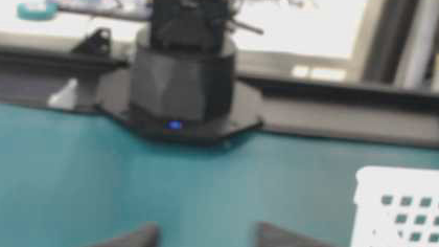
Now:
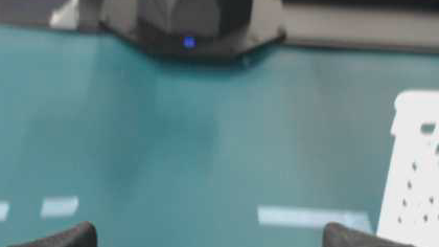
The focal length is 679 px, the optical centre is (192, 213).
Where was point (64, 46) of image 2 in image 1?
[60, 124]
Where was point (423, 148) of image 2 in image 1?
[383, 216]
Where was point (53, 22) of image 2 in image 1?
[52, 102]
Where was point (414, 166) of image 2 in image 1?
[374, 233]
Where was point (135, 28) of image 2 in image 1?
[126, 111]
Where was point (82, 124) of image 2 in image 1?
[74, 192]
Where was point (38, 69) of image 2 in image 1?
[35, 143]
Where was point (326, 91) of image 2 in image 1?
[300, 173]
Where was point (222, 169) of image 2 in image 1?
[202, 236]
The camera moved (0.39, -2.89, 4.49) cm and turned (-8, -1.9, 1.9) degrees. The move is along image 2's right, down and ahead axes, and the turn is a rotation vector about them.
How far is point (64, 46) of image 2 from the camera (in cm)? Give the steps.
Same point in image 1: (60, 124)
Lens distortion: small
Corrected for the turn = (60, 124) rotated by (8, 1.9, -1.9) degrees = (75, 30)
Shift in y = 30 - 46 = -16 px
Pixels from centre = 30 - 213 = -183 px
Depth = (focal length * move down - pixels from centre * move ahead) / shift = (679 * (-2.89) - (-183) * 4.49) / (-16) = (-1962.31 - (-821.67)) / (-16) = -1140.64 / (-16) = 71.3 cm
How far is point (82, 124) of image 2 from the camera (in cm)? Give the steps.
Same point in image 1: (74, 192)
Lens distortion: small
Corrected for the turn = (74, 192) rotated by (8, 1.9, -1.9) degrees = (93, 100)
Shift in y = 100 - 124 = -24 px
Pixels from centre = 100 - 213 = -113 px
Depth = (focal length * move down - pixels from centre * move ahead) / shift = (679 * (-2.89) - (-113) * 4.49) / (-24) = (-1962.31 - (-507.37)) / (-24) = -1454.94 / (-24) = 60.6 cm
